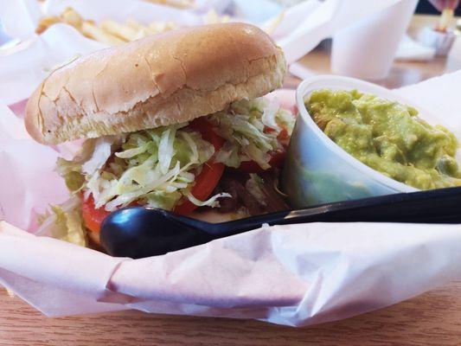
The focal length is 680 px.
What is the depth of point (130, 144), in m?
0.296
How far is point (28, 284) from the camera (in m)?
0.258
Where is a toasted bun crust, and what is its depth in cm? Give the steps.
Pixel: (155, 83)
Endpoints: (28, 114), (279, 49)
Size in the image = sqrt((279 - 28)^2 + (114 - 49)^2) = 259 px
Physical size: about 10.3 cm
Depth = focal length * physical size / size in the image = 680 * 10.3 / 259 = 27.0 cm
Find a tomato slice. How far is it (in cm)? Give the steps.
Pixel: (207, 169)
Endpoints: (189, 213), (212, 125)
Size in the image = sqrt((212 - 189)^2 + (213 - 125)^2) = 91 px
Physical size: about 3.9 cm
Depth = focal length * physical size / size in the image = 680 * 3.9 / 91 = 29.1 cm
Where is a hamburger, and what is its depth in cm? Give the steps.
Pixel: (168, 124)
Endpoints: (35, 140), (287, 112)
Size in the image = sqrt((287 - 35)^2 + (140 - 112)^2) = 254 px
Physical size: about 10.6 cm
Depth = focal length * physical size / size in the image = 680 * 10.6 / 254 = 28.4 cm
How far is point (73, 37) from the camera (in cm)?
43.6
